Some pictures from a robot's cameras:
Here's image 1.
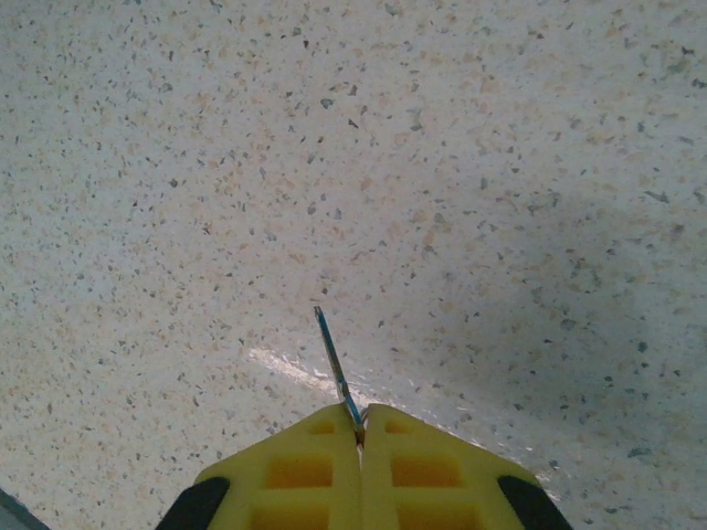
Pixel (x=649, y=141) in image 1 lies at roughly 105 millimeters from the camera.
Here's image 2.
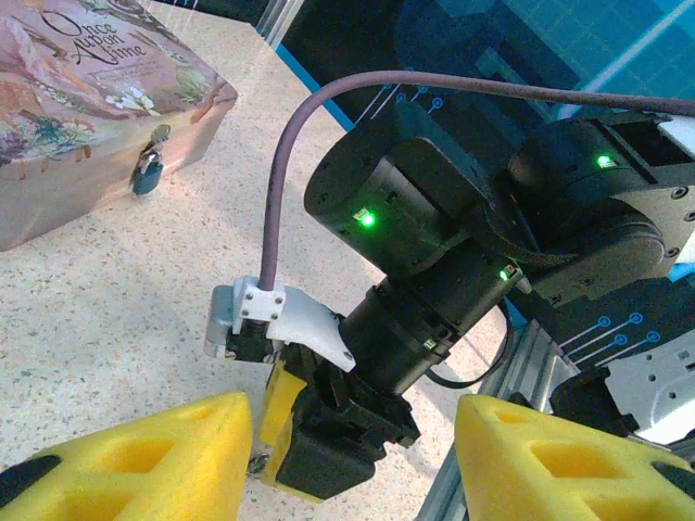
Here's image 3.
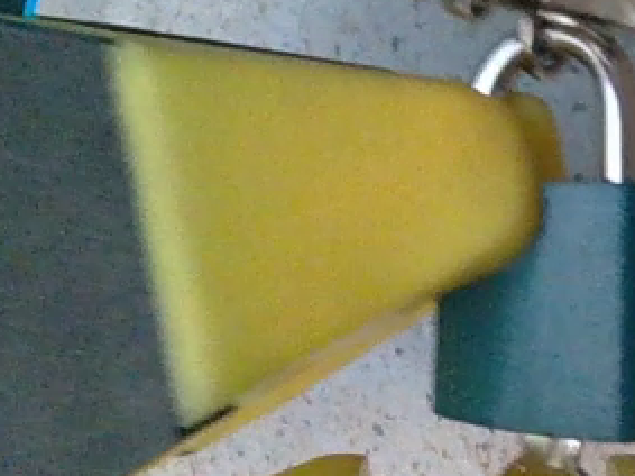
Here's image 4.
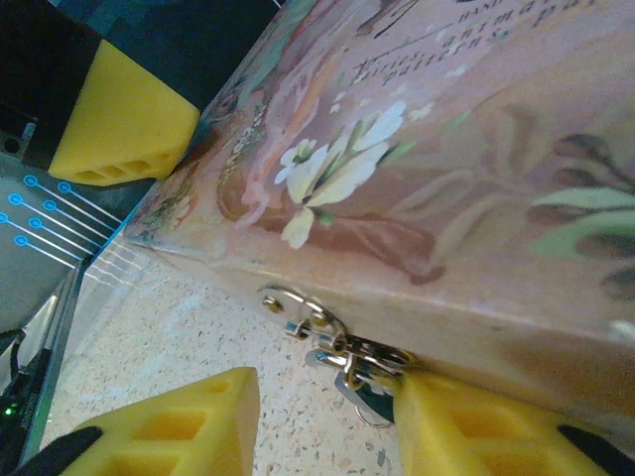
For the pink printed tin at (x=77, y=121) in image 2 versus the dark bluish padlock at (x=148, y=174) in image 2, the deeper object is the dark bluish padlock.
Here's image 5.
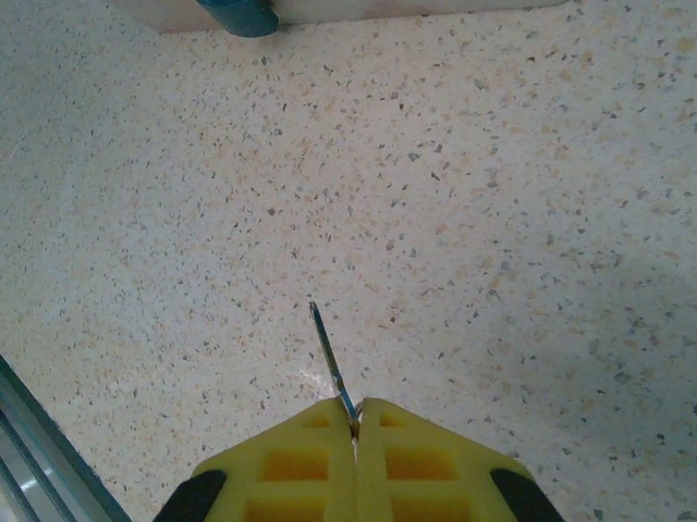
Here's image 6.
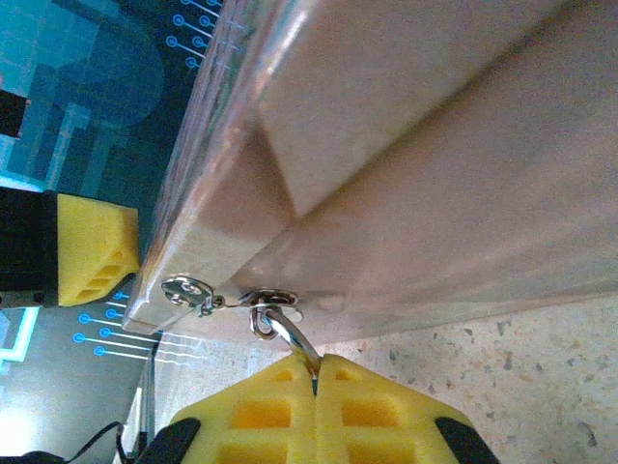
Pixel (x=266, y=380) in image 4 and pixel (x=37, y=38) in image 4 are 170 millimeters apart.
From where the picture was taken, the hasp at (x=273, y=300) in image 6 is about 94 millimeters away.
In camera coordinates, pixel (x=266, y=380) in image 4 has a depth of 182 millimeters.
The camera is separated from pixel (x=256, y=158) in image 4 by 104 millimeters.
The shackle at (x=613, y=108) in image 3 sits 82 millimeters from the camera.
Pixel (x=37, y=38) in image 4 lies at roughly 148 millimeters from the camera.
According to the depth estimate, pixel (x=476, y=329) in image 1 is 126 millimeters from the camera.
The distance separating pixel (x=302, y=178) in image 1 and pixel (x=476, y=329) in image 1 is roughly 74 millimeters.
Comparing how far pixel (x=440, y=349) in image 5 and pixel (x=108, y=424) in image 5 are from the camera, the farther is pixel (x=108, y=424) in image 5.
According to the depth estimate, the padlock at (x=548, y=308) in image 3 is 84 millimeters from the camera.
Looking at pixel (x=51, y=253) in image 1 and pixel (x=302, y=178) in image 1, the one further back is pixel (x=51, y=253) in image 1.
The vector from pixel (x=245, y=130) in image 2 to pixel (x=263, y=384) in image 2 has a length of 348 millimeters.
